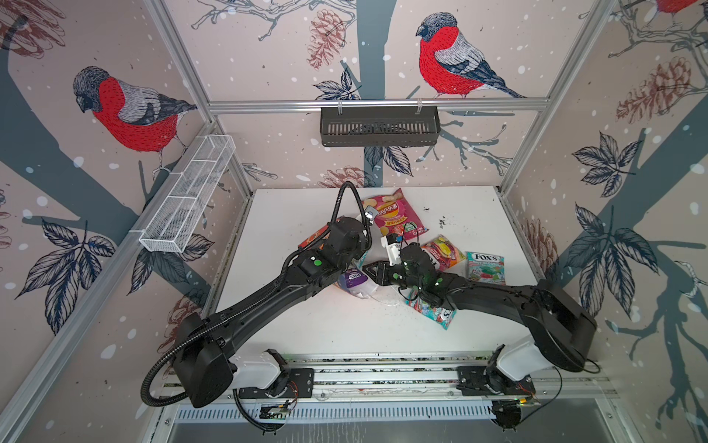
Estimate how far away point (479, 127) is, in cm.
104.1
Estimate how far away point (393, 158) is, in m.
1.162
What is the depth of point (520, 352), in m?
0.561
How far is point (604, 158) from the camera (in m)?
0.721
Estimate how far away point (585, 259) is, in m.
0.802
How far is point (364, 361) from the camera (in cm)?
81.0
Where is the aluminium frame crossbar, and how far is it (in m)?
(212, 107), 0.942 m
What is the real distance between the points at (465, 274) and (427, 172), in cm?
48.0
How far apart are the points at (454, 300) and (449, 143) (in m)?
0.701
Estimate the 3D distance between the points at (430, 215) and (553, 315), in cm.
66.8
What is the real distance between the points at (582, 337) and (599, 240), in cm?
43.7
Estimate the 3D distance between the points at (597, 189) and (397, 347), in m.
0.725
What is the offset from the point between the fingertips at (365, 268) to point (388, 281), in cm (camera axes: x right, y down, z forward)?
6.3, 2.2, -7.9
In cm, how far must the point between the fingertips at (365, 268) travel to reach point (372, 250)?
11.2
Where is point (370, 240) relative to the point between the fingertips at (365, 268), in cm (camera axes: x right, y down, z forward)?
1.2, -9.9, -13.5
